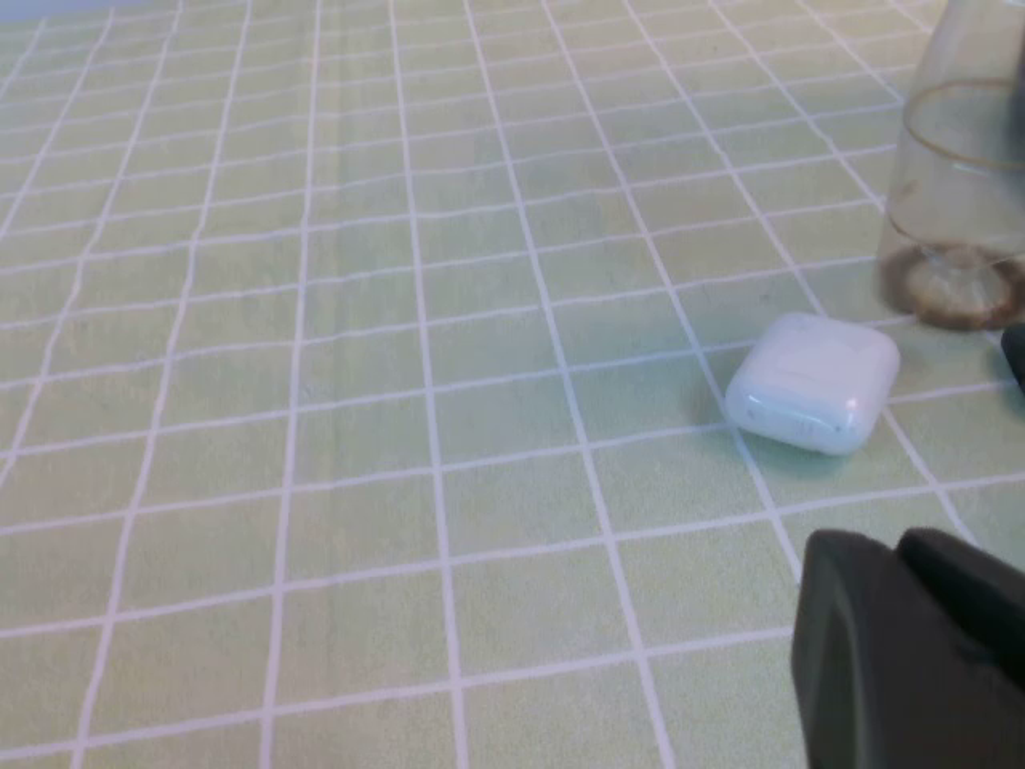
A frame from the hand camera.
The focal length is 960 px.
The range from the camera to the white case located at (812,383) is 29.1 cm.
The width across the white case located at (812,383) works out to 4.2 cm.
